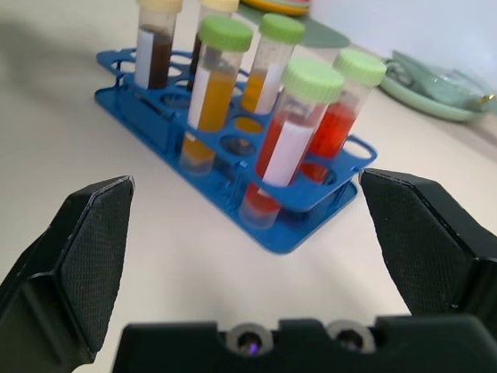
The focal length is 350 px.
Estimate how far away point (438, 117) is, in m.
0.532
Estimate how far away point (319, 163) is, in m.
0.262
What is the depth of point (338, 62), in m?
0.242
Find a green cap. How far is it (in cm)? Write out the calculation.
Pixel: (222, 33)
Edge pixels: (202, 26), (251, 42)
Size in pixels = √((251 - 202)² + (42 - 26)²) = 52 px
Physical size ≈ 3.2 cm
Depth = focal length × physical size / size in pixels = 350 × 3.2 / 52 = 21.5 cm
